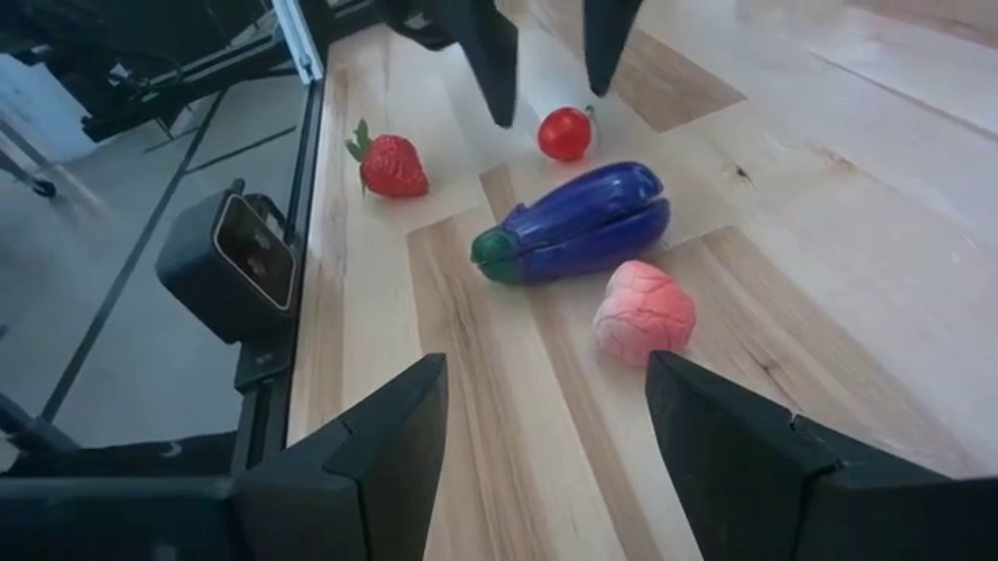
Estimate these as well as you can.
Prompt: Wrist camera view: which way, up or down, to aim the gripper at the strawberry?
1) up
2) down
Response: 1)

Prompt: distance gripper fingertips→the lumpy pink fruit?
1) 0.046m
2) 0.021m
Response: 1)

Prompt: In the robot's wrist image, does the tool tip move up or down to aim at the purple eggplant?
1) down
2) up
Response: 2)

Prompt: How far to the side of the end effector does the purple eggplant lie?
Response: 0.019m to the right.

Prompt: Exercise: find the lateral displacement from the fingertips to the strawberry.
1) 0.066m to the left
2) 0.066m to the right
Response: 1)

